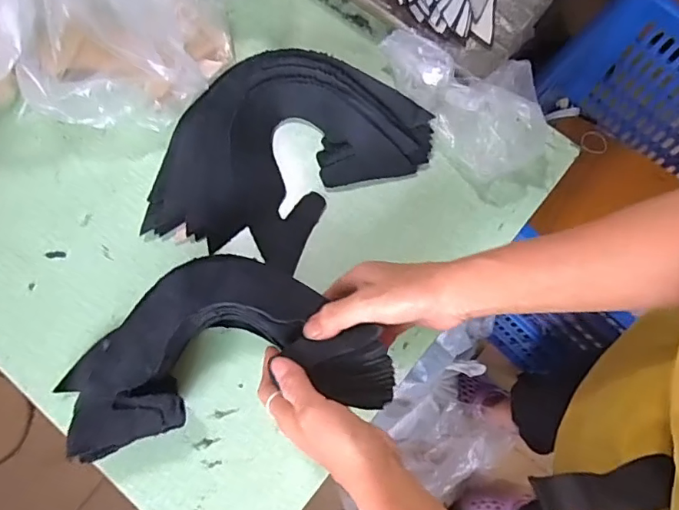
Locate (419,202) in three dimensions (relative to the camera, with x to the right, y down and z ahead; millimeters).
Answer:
(79, -52, 499)

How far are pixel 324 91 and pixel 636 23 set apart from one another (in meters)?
0.55

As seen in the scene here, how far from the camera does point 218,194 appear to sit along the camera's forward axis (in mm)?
487

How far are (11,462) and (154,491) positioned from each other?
3.344 ft

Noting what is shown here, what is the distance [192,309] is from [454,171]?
0.28 metres

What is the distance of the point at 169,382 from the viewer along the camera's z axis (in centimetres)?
46.4

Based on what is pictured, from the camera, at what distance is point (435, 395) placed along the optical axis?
99.1 cm

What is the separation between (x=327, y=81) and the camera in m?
0.49

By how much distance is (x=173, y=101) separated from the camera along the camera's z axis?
49.9 cm

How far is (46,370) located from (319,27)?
437 millimetres

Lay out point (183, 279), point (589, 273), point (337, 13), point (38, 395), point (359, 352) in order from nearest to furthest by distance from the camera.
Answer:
point (589, 273)
point (359, 352)
point (183, 279)
point (38, 395)
point (337, 13)

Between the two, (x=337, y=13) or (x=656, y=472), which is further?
(x=337, y=13)

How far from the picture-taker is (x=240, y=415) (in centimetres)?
46.1

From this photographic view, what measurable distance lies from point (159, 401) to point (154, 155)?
249mm

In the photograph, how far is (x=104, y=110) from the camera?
0.48 meters

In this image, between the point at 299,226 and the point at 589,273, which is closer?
the point at 589,273

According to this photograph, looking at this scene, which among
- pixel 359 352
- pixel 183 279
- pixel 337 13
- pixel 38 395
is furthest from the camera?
pixel 337 13

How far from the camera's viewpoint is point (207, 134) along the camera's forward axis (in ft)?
1.58

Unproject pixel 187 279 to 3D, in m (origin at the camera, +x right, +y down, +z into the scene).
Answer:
(-0.123, 0.020, 0.413)

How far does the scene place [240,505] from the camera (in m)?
0.45

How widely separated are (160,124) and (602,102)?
0.80 metres

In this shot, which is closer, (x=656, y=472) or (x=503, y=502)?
(x=656, y=472)

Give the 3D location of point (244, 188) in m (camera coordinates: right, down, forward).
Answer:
(-0.091, -0.064, 0.489)
